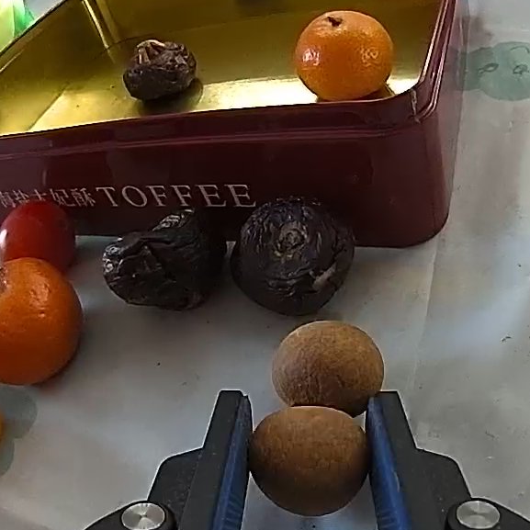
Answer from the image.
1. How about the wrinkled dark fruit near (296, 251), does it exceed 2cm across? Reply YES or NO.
YES
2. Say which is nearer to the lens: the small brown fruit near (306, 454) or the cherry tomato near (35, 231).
The small brown fruit
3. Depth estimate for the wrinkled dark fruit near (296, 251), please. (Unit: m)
0.150m
